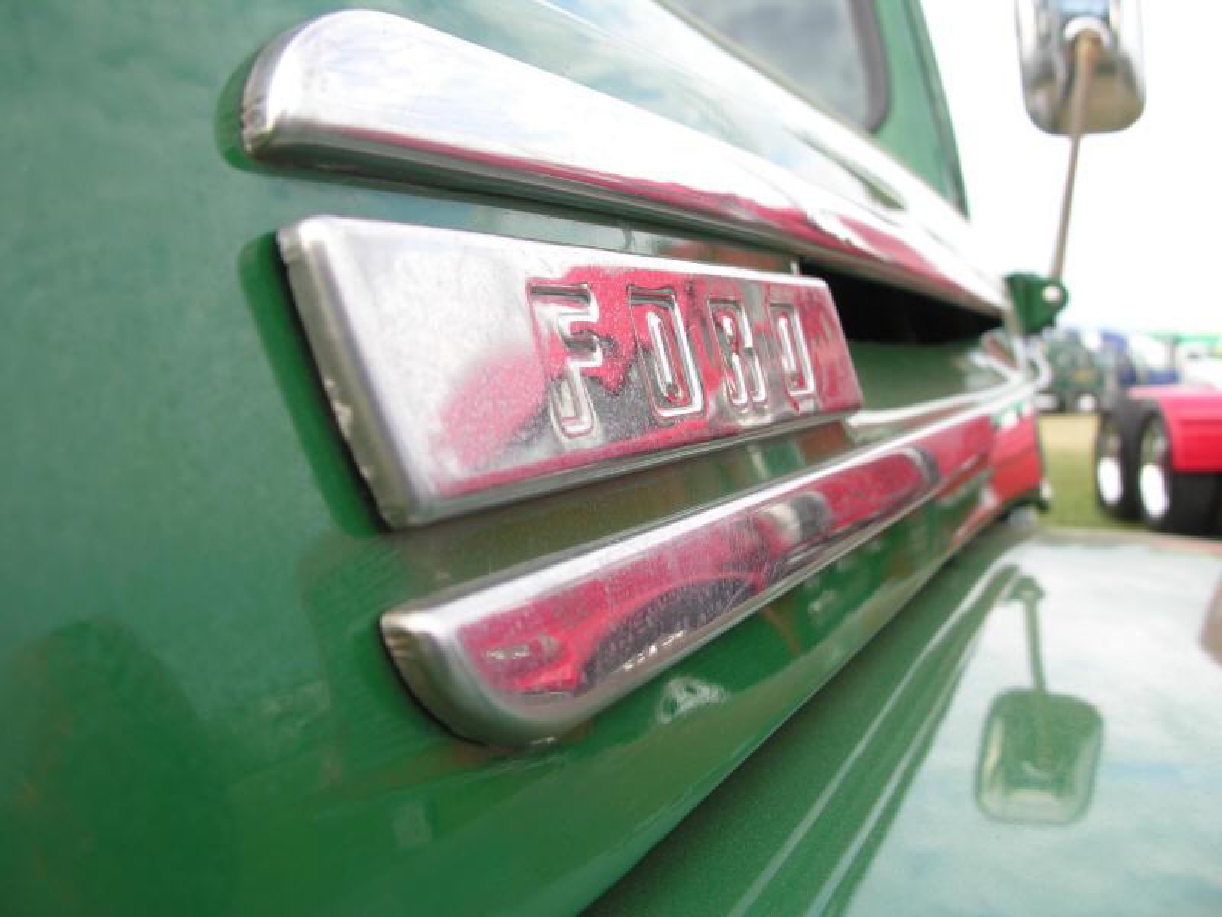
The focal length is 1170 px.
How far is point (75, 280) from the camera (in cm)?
43.2
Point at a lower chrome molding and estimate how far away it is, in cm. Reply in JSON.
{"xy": [653, 589], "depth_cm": 56.4}
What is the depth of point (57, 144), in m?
0.432
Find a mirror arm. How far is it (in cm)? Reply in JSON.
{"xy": [1077, 127], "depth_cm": 116.4}
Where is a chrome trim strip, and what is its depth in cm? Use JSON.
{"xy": [553, 145], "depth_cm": 55.8}
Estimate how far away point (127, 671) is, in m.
0.431
